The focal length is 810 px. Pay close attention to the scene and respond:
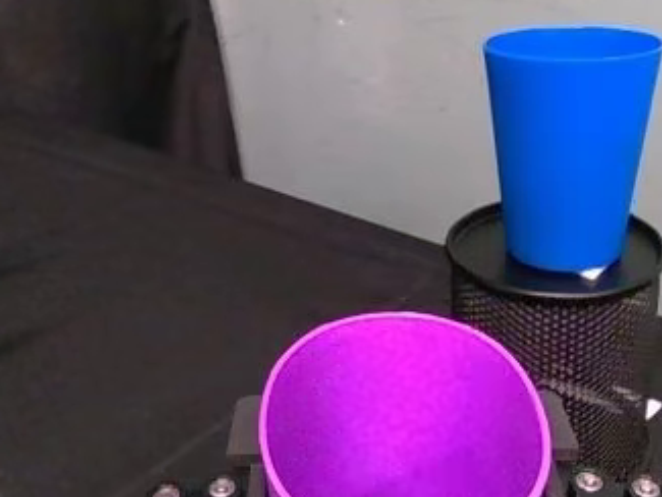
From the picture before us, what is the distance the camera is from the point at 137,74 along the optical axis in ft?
3.317

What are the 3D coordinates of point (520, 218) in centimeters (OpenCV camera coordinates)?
(7.1, -1.2, 30.2)

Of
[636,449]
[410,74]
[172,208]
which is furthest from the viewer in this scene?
[410,74]

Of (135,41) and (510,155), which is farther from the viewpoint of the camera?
(135,41)

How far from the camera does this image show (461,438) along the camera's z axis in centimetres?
16.9

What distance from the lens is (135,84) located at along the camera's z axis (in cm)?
101.6

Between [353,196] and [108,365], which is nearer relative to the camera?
[108,365]

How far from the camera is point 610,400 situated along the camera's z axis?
0.309 meters

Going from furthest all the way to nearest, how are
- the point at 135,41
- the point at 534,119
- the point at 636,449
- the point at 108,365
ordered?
the point at 135,41, the point at 108,365, the point at 636,449, the point at 534,119

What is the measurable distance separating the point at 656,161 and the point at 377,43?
0.336 meters

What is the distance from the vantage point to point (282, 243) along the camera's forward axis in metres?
0.561

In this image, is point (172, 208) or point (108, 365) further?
point (172, 208)

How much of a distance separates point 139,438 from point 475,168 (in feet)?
1.828

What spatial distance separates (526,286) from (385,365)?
0.138 m

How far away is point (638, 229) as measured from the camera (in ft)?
1.072

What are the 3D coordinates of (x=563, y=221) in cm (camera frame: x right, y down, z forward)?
(8.4, -1.0, 29.0)

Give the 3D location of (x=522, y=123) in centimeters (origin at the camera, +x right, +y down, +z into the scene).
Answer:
(6.7, -4.4, 27.8)

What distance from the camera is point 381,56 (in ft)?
2.909

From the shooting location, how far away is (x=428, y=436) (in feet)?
0.567

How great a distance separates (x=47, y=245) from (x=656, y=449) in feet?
1.384

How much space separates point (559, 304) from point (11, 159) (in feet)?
2.012

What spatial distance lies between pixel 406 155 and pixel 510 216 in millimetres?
620

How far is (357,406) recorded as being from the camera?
0.171 m
